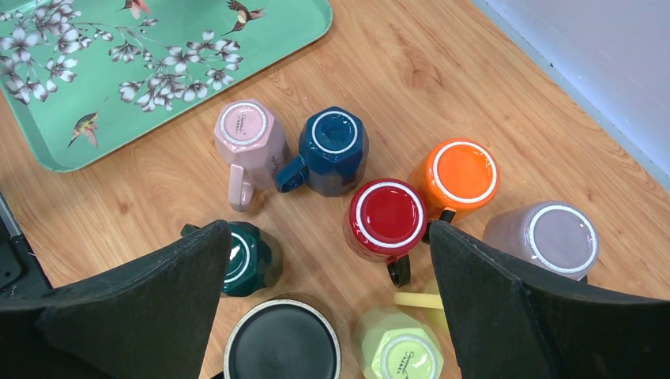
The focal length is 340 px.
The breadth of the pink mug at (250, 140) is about 68 mm.
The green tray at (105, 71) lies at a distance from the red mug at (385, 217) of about 444 mm.
